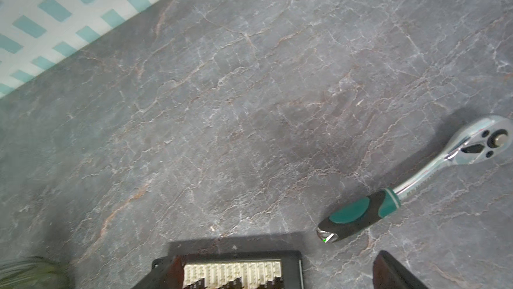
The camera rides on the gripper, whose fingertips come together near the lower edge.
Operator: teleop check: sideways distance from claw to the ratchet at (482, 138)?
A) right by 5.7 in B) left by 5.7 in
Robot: A)
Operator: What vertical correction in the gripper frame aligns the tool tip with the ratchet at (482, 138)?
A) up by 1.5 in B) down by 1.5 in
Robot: A)
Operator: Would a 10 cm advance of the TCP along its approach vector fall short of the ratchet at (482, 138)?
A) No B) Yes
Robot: A)
